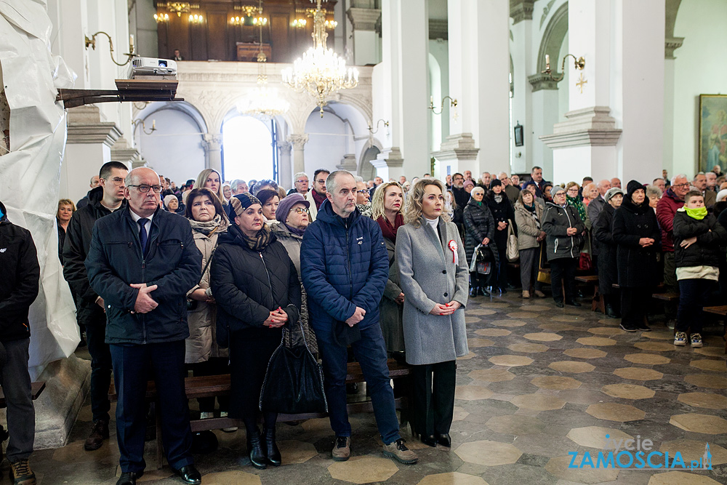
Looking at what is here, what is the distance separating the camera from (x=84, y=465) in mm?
3549

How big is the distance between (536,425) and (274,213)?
2329 mm

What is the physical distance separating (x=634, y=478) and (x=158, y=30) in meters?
21.3

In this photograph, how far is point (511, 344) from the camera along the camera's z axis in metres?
5.91

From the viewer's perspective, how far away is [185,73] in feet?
58.9

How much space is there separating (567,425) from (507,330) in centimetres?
260

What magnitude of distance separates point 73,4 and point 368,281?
589 centimetres

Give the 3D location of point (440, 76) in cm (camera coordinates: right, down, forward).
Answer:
(282, -611, 2245)

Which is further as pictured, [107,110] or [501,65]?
[501,65]

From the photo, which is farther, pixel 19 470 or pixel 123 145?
pixel 123 145

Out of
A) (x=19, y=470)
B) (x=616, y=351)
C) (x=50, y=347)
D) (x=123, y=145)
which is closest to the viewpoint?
(x=19, y=470)

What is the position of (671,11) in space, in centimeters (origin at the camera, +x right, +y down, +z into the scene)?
(807, -606, 1598)

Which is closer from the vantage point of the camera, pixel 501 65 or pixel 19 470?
pixel 19 470

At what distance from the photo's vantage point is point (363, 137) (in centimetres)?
2144

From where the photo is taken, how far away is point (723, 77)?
55.8 feet

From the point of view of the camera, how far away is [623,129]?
352 inches

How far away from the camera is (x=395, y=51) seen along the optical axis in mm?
15922

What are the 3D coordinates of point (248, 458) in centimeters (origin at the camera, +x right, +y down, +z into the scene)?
(-67, 127, 359)

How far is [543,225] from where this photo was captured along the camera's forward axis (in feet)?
25.2

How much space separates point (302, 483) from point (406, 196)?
5.81ft

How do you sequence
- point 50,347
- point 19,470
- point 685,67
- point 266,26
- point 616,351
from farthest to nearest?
point 266,26
point 685,67
point 616,351
point 50,347
point 19,470

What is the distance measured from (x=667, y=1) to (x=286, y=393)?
653 inches

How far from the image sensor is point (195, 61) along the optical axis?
1812cm
